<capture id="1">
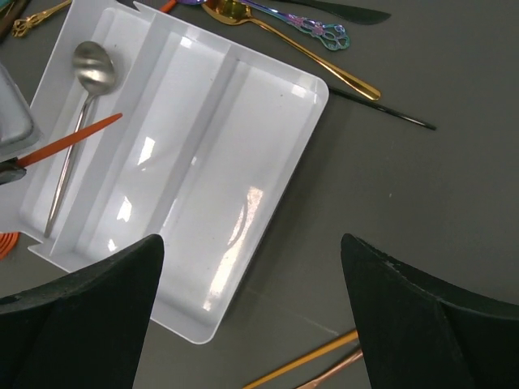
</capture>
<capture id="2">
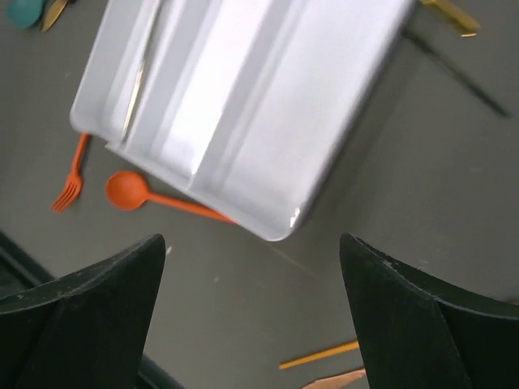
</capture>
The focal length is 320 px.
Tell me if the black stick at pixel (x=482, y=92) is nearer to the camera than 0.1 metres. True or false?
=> False.
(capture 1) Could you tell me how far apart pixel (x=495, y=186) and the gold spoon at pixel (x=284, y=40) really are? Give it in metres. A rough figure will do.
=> Approx. 0.25 metres.
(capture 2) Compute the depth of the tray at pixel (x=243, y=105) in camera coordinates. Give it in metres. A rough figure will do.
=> Approx. 0.31 metres.
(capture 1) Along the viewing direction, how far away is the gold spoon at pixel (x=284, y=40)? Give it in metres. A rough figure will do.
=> Approx. 0.32 metres.
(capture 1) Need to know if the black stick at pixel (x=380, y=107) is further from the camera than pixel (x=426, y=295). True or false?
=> True.
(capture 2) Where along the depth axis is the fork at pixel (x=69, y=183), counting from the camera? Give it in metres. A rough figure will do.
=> Approx. 0.38 metres.
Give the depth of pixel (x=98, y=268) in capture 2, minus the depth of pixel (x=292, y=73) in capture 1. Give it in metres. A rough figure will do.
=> -0.20 metres.
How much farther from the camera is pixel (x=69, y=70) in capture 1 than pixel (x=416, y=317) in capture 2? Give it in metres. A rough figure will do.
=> 0.25 metres.
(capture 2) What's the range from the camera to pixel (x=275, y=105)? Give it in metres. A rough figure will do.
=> Approx. 0.30 metres.
